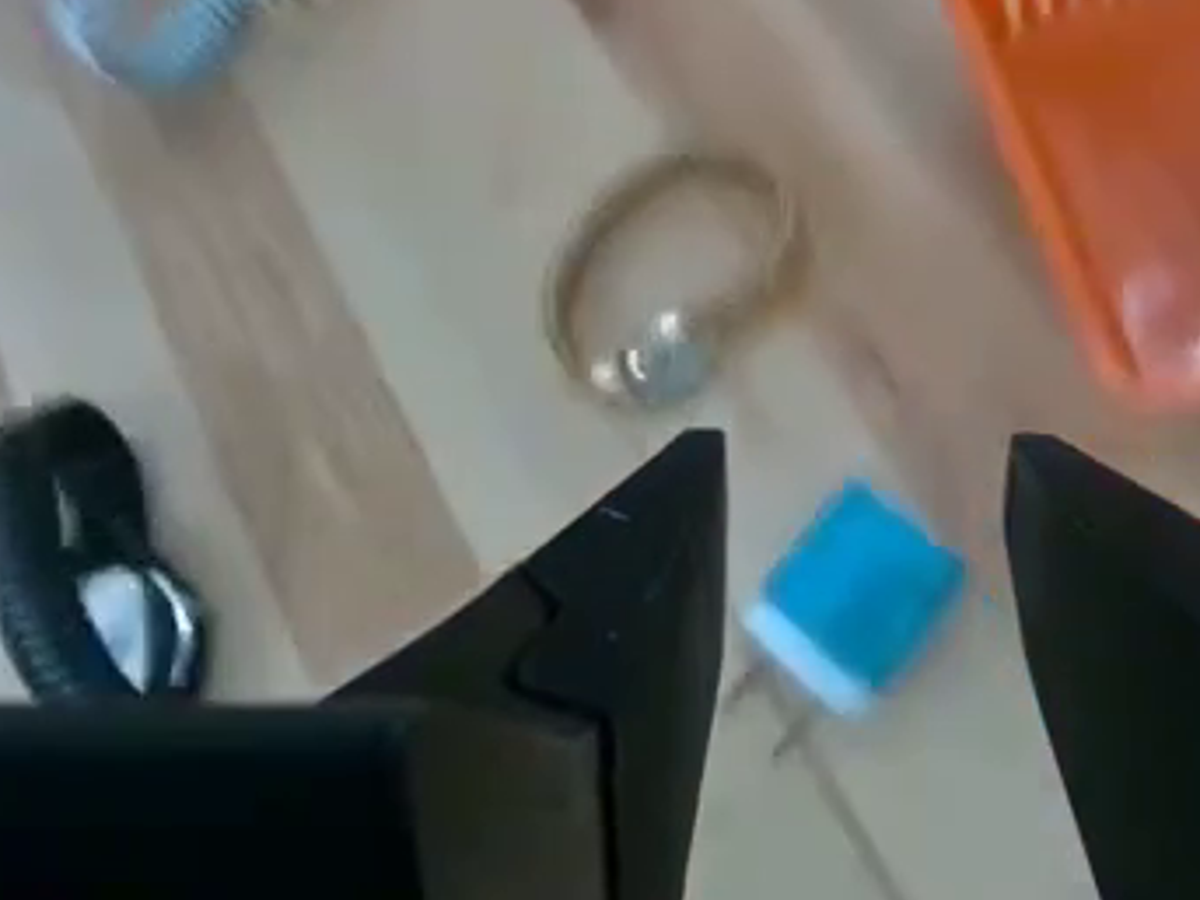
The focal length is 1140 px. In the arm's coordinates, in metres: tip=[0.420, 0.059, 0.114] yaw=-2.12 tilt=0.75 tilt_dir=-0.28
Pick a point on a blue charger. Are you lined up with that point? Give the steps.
Blue charger: at (844, 597)
Going straight down, the gripper lands at: (958, 583)
Offset right in the image ≈ -0.020 m
Offset up in the image ≈ -0.003 m
Image right, in the arm's axes = (cos(yaw), sin(yaw)) = (cos(-2.12), sin(-2.12)) = (-0.522, -0.853)
Image up, in the arm's axes = (-sin(yaw), cos(yaw)) = (0.853, -0.522)
Move = offset right × image right + offset up × image up = -0.020 × (-0.522, -0.853) + (-0.003) × (0.853, -0.522) = (0.008, 0.019) m
Target = tip + move = (0.420, 0.059) + (0.008, 0.019) = (0.428, 0.078) m
Distance to move = √(0.008² + 0.019²) = 0.021 m
Lined up (within 0.02 m)? 0.021 ≥ 0.02, so no
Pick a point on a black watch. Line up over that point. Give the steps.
Black watch: at (82, 551)
Going straight down, the gripper lands at: (958, 583)
Offset right in the image ≈ -0.194 m
Offset up in the image ≈ 0.012 m
Image right, in the arm's axes = (cos(yaw), sin(yaw)) = (cos(-2.12), sin(-2.12)) = (-0.522, -0.853)
Image up, in the arm's axes = (-sin(yaw), cos(yaw)) = (0.853, -0.522)
Move = offset right × image right + offset up × image up = -0.194 × (-0.522, -0.853) + 0.012 × (0.853, -0.522) = (0.112, 0.159) m
Target = tip + move = (0.420, 0.059) + (0.112, 0.159) = (0.532, 0.218) m
Distance to move = √(0.112² + 0.159²) = 0.194 m
Lined up before the move (within 0.02 m)? 0.194 ≥ 0.02, so no
